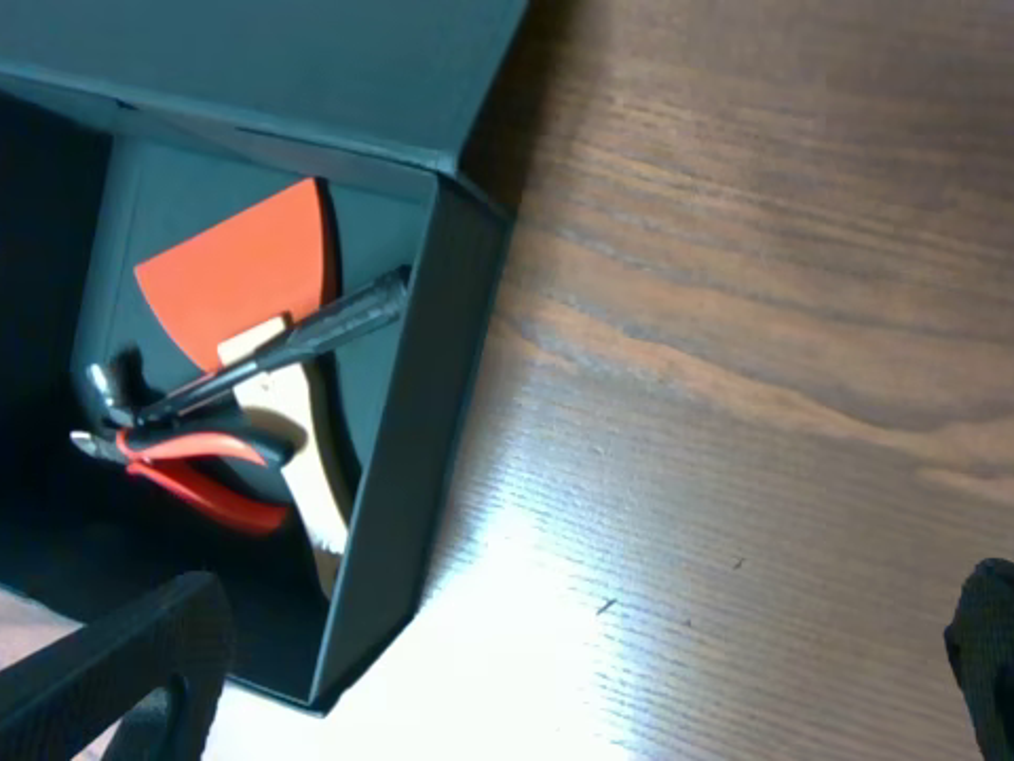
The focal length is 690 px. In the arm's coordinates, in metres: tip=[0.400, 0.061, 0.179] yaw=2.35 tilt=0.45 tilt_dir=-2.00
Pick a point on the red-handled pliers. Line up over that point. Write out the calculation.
Red-handled pliers: pixel (148, 451)
Spot straight below the gripper: (629, 457)
Error right in the picture ≈ -0.207 m
Error up in the picture ≈ -0.002 m
Picture right, in the arm's axes = (cos(yaw), sin(yaw)) = (cos(2.35), sin(2.35)) = (-0.703, 0.711)
Picture up, in the arm's axes = (-sin(yaw), cos(yaw)) = (-0.711, -0.703)
Move = error right · picture right + error up · picture up = -0.207 · (-0.703, 0.711) + (-0.002) · (-0.711, -0.703) = (0.147, -0.146) m
Goal = tip + move = (0.400, 0.061) + (0.147, -0.146) = (0.547, -0.085) m
Length of the move = √(0.147² + (-0.146)²) = 0.207 m
Lined up to begin with (within 0.02 m)? 0.207 ≥ 0.02, so no
